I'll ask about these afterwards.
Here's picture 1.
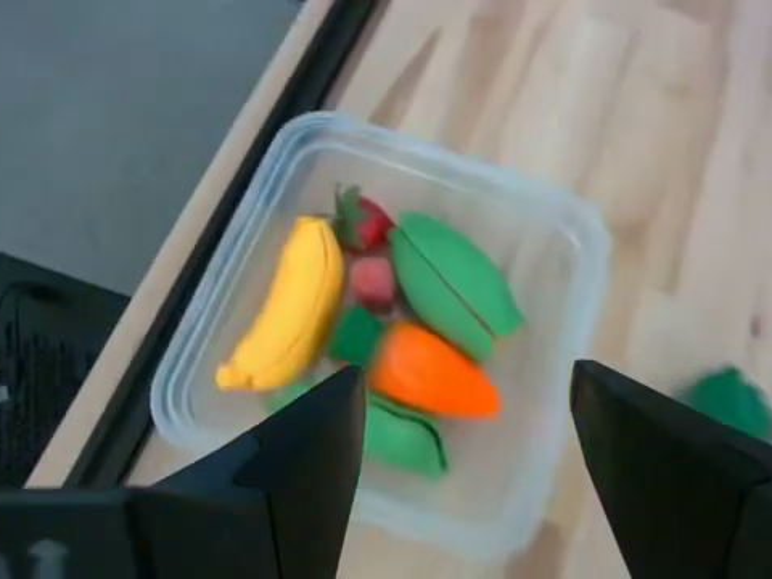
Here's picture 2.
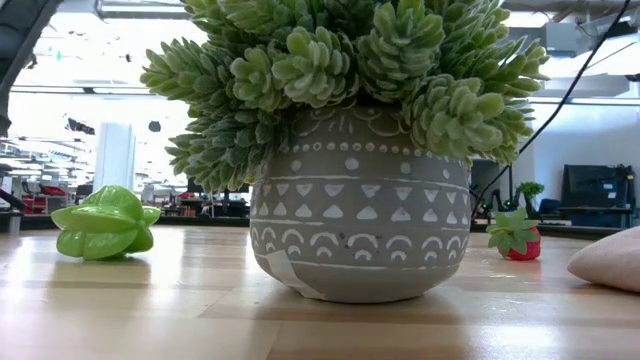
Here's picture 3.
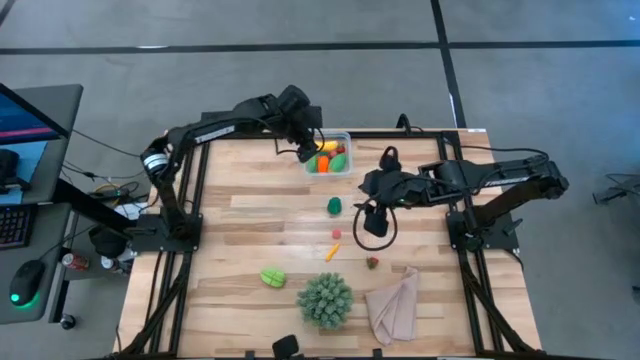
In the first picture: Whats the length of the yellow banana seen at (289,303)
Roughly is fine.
Around 4 inches long.

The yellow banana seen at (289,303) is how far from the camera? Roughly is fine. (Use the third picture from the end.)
The depth is 10 inches.

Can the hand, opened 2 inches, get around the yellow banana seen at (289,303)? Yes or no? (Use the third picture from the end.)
yes

